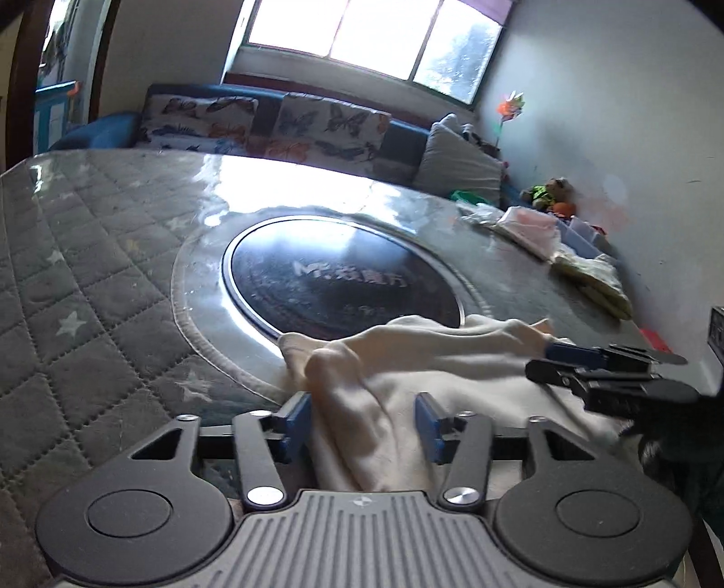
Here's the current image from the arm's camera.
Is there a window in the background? Yes, there is.
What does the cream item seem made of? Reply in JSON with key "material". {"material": "fabric"}
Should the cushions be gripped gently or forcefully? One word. Gently
In three-dimensional space, how far apart are the dark round hotplate at pixel (344,281) and the spot at (402,117)? Measure in cm. 228.8 cm
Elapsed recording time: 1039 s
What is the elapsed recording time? The elapsed recording time is 1039 s.
Say the depth of the cream garment at pixel (407,376). Measure in cm. 19.8 cm
